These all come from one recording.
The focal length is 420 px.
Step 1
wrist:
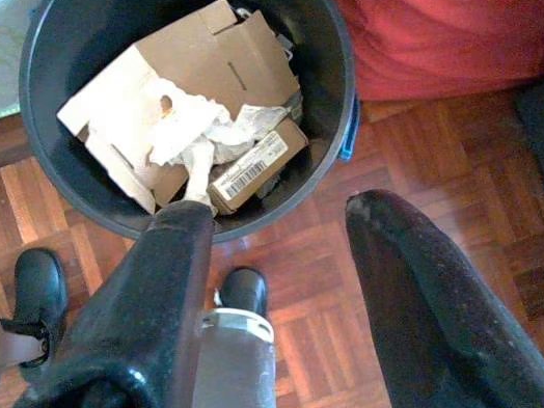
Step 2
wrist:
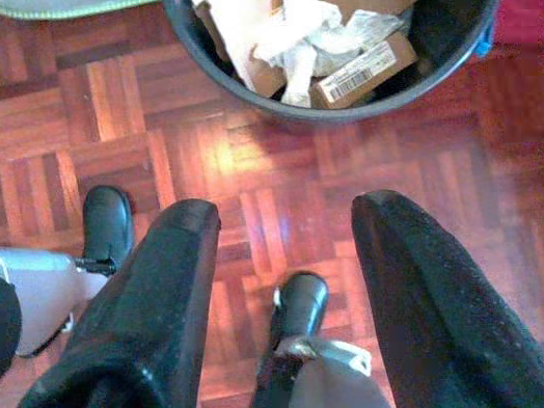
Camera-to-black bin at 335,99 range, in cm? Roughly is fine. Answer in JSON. {"estimate_cm": 47}
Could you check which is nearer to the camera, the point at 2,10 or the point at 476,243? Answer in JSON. {"estimate": "point at 2,10"}
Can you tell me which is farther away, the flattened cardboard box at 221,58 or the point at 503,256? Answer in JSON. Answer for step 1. {"estimate": "point at 503,256"}
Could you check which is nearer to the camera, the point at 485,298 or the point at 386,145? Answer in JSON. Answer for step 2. {"estimate": "point at 485,298"}
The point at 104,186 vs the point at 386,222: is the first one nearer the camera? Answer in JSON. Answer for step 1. {"estimate": false}
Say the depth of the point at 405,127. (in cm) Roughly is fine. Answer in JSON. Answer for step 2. {"estimate_cm": 62}
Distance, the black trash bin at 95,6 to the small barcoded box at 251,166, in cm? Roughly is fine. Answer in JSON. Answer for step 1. {"estimate_cm": 23}
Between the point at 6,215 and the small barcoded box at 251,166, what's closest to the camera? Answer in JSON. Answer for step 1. {"estimate": "small barcoded box at 251,166"}
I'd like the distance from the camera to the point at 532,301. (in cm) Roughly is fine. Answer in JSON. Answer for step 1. {"estimate_cm": 68}
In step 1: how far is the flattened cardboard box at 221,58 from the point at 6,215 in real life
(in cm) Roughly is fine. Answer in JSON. {"estimate_cm": 45}
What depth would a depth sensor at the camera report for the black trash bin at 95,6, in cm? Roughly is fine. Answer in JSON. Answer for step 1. {"estimate_cm": 42}
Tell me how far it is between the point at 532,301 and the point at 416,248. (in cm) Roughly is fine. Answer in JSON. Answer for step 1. {"estimate_cm": 74}
